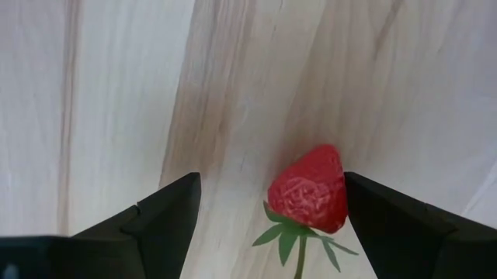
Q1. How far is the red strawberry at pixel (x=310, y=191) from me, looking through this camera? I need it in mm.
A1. I'd say 90 mm.

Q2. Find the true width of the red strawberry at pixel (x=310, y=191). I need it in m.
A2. Best guess: 0.025 m.

